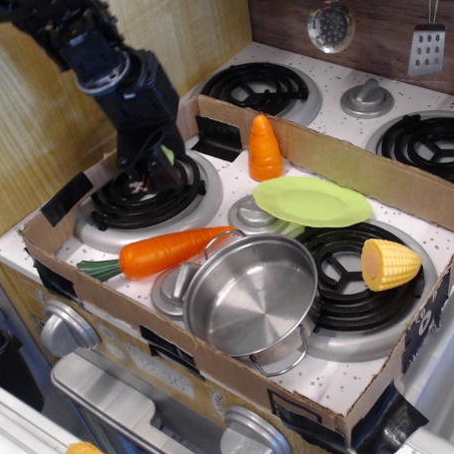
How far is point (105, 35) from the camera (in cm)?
40.3
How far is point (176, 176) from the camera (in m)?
0.48
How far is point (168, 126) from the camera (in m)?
0.49
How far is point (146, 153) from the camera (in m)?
0.45
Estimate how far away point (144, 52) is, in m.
0.42
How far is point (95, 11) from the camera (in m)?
0.38
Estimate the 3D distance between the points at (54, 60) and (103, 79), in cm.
3.2
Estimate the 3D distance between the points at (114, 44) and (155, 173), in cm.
10.7
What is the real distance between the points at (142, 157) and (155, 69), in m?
0.07
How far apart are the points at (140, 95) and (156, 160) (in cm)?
5.3
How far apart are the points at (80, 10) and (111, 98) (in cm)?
5.9
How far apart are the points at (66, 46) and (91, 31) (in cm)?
1.9
